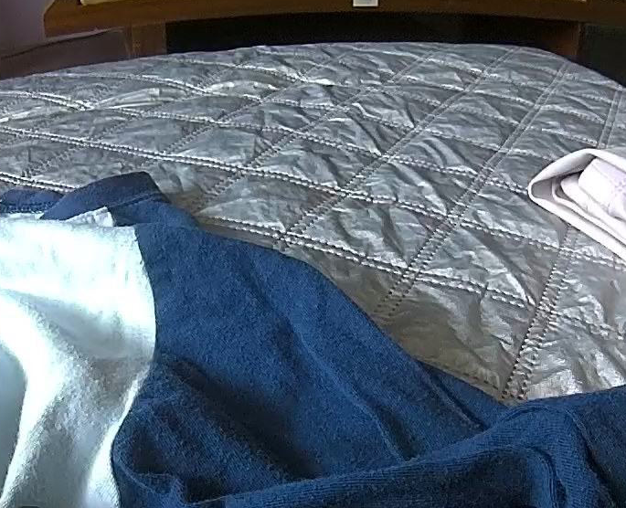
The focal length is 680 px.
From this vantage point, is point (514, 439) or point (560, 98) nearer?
point (514, 439)

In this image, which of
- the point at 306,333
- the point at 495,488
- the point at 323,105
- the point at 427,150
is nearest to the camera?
the point at 495,488

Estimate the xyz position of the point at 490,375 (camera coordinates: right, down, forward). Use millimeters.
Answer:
(52, 34, 193)

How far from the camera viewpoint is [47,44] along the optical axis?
1.118 m

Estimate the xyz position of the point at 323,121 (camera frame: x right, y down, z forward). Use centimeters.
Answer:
(0.6, -7.4, 37.3)

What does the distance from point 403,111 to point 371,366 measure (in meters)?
0.250

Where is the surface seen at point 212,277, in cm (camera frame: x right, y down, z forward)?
(-3.0, 0.7, 20.1)

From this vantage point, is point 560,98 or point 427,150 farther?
point 560,98

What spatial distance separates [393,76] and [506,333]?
0.285 metres

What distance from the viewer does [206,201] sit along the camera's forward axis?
0.932ft

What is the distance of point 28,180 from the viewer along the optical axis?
315 millimetres

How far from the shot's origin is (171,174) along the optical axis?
31.1cm

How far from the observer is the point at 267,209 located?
278mm

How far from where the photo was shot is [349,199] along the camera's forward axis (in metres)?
0.288

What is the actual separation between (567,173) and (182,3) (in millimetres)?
735

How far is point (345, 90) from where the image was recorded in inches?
16.53

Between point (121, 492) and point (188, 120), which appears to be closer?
point (121, 492)

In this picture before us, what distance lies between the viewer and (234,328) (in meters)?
0.189

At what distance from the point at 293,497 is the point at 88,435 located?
0.053 metres

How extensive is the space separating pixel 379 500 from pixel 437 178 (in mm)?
205

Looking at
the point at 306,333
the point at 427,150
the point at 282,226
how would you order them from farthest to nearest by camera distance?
the point at 427,150, the point at 282,226, the point at 306,333

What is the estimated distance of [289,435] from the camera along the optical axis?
16.1cm

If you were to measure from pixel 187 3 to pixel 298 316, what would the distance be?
0.804 m
